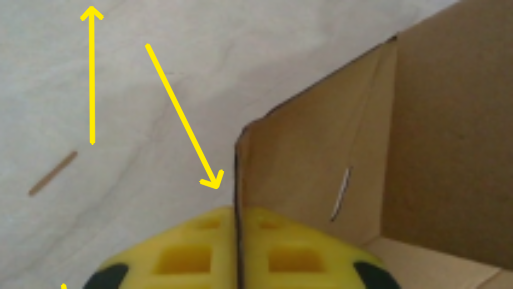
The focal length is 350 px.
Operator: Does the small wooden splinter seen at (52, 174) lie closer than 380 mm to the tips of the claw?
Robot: yes
